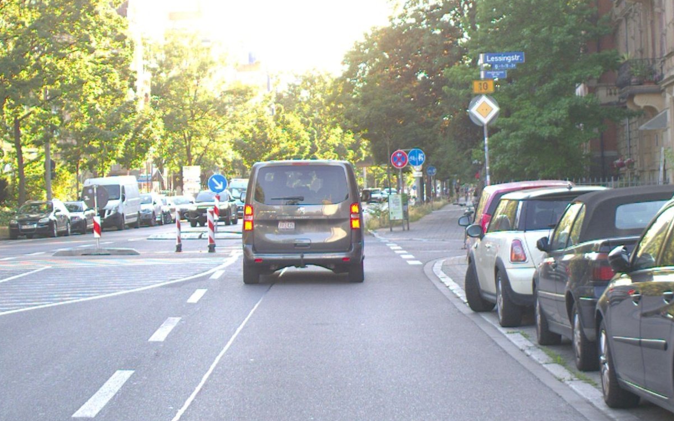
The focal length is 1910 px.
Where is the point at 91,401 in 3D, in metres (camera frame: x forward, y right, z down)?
(13.86, -1.78, 1.38)

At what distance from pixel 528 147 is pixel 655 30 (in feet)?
25.0

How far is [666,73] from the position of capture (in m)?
65.3

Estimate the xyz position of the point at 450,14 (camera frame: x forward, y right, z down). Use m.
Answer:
(79.94, 4.78, -8.14)

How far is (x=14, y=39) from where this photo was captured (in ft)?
236

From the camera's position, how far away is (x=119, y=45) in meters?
78.6

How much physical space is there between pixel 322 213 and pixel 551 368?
1206 centimetres

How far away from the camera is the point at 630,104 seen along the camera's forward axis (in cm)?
7720

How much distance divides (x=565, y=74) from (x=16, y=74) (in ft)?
66.5

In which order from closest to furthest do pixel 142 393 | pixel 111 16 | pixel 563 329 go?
pixel 142 393
pixel 563 329
pixel 111 16

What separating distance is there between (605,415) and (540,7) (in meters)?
55.7

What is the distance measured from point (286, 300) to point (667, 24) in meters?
44.2

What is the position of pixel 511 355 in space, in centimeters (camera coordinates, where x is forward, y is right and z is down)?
(1733, 158, 130)

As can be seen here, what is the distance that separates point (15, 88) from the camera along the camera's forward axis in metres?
78.1

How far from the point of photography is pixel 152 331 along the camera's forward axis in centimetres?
2044

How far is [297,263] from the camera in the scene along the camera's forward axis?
28080 mm

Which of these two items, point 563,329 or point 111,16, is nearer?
point 563,329

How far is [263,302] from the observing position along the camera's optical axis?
2539 cm

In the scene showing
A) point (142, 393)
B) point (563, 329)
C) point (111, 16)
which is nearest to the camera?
point (142, 393)

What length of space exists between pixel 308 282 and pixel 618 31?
4077cm

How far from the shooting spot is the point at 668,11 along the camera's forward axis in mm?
65527

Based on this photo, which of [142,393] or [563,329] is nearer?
[142,393]
